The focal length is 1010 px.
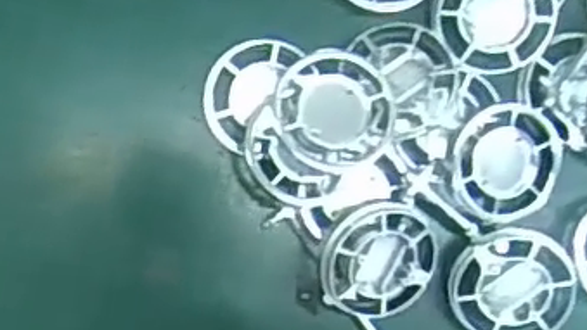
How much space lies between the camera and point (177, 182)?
34.1cm

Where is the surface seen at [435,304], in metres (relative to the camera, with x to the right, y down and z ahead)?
(0.047, 0.047, 0.344)

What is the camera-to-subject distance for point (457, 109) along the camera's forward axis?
343 mm

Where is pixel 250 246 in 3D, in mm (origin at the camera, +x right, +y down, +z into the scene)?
(-15, 27, 338)

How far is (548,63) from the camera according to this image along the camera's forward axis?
356 mm

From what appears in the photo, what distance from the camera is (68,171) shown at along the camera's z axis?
343mm

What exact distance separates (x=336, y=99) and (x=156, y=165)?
6.6 centimetres

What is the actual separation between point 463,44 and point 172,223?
114 mm

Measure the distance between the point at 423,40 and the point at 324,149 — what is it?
5.6 centimetres

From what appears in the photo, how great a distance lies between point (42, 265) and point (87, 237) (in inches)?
0.72

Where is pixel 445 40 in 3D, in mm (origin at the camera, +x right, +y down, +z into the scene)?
(50, -41, 344)

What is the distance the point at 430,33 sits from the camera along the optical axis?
0.345 m

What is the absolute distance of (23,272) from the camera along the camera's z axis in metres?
0.339

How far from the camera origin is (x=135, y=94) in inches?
13.51

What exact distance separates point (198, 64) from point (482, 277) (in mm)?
117

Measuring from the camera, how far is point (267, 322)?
0.340m

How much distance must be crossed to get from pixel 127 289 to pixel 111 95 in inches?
2.63

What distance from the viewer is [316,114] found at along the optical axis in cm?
32.1
